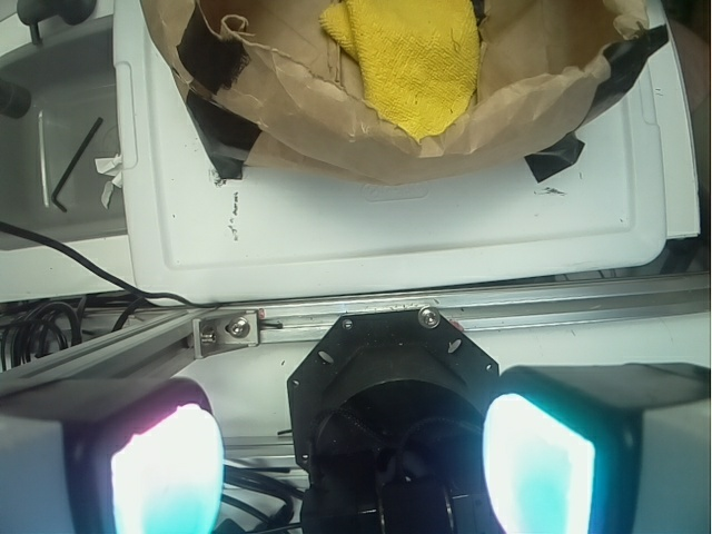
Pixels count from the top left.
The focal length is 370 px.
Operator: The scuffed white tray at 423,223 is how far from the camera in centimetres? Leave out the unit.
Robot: 27.7
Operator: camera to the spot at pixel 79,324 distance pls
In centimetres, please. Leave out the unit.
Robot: 29.2
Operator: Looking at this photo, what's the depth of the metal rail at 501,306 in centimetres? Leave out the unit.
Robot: 28.0
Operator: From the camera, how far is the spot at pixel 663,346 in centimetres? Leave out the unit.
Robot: 27.7
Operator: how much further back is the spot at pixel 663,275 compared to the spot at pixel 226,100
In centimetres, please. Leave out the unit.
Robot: 11.2
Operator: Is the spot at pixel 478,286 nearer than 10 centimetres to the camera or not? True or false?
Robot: false
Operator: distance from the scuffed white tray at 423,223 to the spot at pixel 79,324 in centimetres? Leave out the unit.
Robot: 29.0
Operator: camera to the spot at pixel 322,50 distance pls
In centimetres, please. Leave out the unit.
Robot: 26.3
